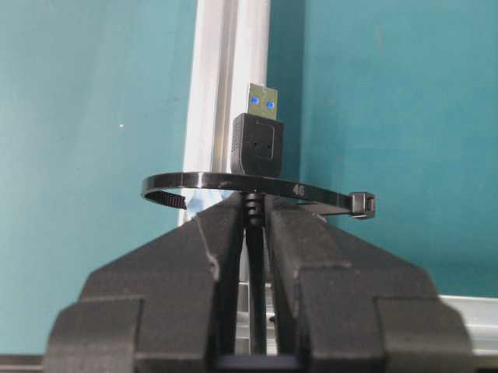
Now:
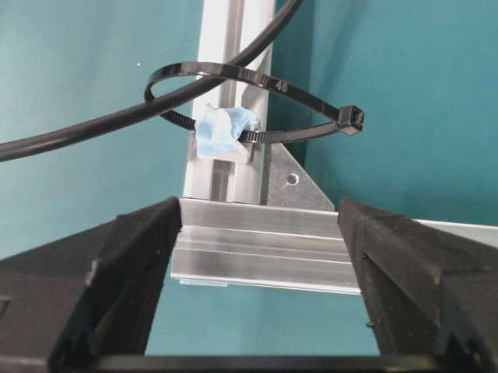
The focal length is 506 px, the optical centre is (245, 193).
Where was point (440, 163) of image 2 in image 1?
[434, 225]
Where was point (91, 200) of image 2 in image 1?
[71, 274]
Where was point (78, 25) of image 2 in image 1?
[55, 85]
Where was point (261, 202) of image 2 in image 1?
hidden
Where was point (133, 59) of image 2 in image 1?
[115, 121]
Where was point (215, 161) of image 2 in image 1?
hidden
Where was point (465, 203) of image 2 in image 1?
[461, 267]
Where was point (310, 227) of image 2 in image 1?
hidden
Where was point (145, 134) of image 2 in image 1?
[129, 201]
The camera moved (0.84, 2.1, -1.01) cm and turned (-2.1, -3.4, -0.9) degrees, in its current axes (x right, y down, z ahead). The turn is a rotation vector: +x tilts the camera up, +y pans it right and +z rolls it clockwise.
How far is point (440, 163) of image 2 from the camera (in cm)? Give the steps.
In image 1: (434, 225)
Lens distortion: small
Without the rotation = (434, 225) rotated by (2.1, 3.4, 0.9) degrees = (468, 210)
Disparity in y = 210 - 163 = 47 px
Pixels from centre = 210 - 193 = 17 px
Depth = (focal length * move down - pixels from centre * move ahead) / disparity = (506 * 2.1 - 17 * (-1.01)) / 47 = (1062.6 - (-17.17)) / 47 = 1079.77 / 47 = 23.0 cm
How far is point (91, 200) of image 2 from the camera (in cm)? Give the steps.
In image 1: (71, 274)
Lens distortion: small
Without the rotation = (71, 274) rotated by (2.1, 3.4, 0.9) degrees = (104, 251)
Disparity in y = 251 - 200 = 51 px
Pixels from centre = 251 - 193 = 58 px
Depth = (focal length * move down - pixels from centre * move ahead) / disparity = (506 * 2.1 - 58 * (-1.01)) / 51 = (1062.6 - (-58.58)) / 51 = 1121.18 / 51 = 22.0 cm
